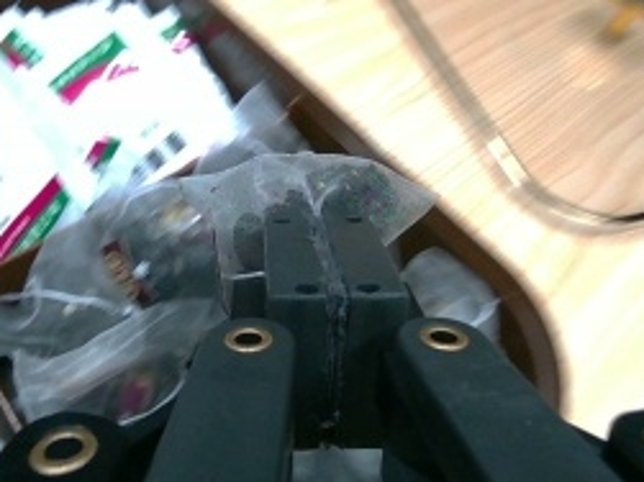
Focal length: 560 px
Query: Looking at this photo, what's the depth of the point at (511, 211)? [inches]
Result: 10.2 inches.
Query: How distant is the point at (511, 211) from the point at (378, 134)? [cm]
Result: 7.1 centimetres.
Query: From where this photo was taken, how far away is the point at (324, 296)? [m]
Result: 0.086 metres.
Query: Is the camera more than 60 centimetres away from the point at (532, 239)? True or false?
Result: False.
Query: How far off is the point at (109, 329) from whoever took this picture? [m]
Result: 0.139 metres.
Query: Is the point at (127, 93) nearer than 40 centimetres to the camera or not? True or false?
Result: True.
